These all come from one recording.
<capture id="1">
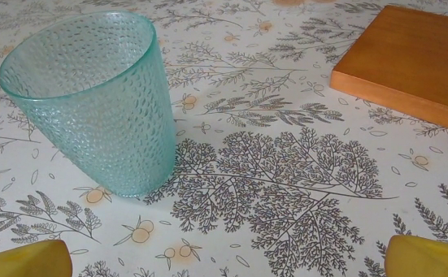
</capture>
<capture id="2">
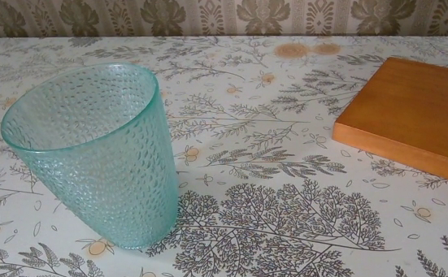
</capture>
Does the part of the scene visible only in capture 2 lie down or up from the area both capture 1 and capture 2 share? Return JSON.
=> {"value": "up"}
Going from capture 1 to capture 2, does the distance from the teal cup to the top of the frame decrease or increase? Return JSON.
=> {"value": "increase"}
